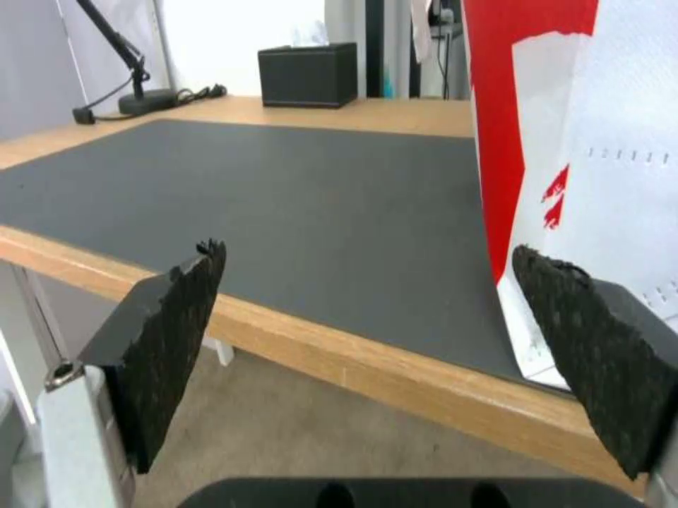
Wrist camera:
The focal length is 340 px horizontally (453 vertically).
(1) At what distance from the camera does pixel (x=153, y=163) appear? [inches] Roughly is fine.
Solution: 22 inches
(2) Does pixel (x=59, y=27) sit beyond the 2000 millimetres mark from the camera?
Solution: nope
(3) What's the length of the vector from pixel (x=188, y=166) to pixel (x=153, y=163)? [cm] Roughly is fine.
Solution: 8 centimetres
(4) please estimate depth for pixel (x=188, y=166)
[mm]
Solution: 541 millimetres
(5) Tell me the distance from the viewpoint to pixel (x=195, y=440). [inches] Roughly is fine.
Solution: 47 inches
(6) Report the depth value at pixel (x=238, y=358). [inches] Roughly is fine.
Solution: 57 inches
